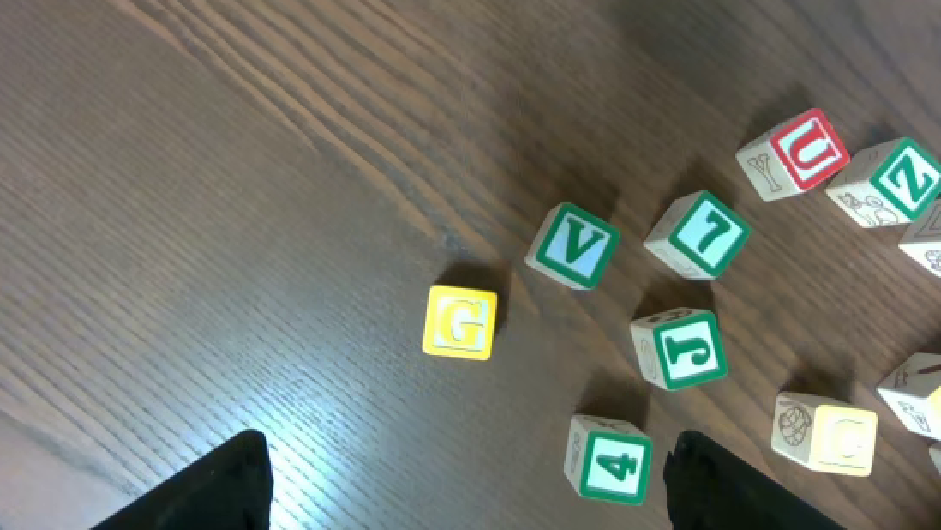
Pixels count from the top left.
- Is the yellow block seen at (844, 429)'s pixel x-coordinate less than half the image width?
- No
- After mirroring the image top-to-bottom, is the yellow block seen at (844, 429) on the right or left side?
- Right
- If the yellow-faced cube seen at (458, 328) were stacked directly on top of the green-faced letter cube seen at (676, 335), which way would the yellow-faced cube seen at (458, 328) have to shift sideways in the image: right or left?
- Right
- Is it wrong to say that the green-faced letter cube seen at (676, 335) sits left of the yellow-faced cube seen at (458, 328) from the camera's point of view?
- Yes
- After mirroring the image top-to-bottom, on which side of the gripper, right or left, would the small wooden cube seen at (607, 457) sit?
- Right
